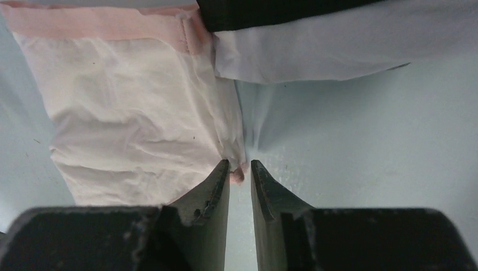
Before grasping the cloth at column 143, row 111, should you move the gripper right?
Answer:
No
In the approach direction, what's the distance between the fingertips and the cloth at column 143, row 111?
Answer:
~30mm
